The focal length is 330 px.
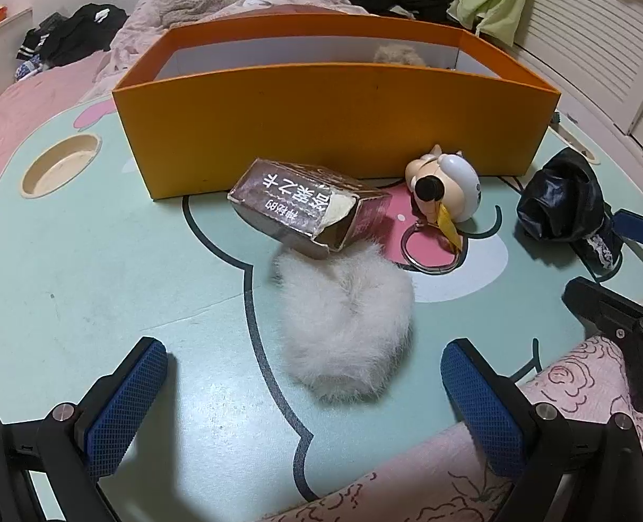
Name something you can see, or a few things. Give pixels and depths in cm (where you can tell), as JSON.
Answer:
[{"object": "white fur pompom", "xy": [341, 323], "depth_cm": 14.5}, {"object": "mint table", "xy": [65, 275], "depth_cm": 16.6}, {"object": "brown carton", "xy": [305, 205]}, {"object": "orange box", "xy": [331, 126], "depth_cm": 17.8}, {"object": "key ring", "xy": [445, 191]}]

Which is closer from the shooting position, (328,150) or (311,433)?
(311,433)

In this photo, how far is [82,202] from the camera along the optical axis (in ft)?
0.666

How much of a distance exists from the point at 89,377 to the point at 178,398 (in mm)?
57

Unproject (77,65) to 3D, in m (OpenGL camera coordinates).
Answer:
(-0.825, 0.665, -0.721)

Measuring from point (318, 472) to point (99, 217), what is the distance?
0.217 metres

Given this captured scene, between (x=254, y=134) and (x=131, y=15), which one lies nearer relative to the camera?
(x=254, y=134)

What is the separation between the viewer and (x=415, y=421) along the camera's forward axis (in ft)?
0.429

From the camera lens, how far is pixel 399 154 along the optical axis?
0.206m

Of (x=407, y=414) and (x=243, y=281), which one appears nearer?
(x=407, y=414)

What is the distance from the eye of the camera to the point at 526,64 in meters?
0.814

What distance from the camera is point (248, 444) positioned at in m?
0.124

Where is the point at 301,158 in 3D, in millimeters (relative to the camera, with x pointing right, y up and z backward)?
(-12, 63, -193)

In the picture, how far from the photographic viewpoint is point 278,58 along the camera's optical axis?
25.5 cm

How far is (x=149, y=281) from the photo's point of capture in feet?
0.564

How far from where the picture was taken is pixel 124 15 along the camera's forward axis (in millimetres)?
777

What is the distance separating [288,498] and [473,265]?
0.524ft

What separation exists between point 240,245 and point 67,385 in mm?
136
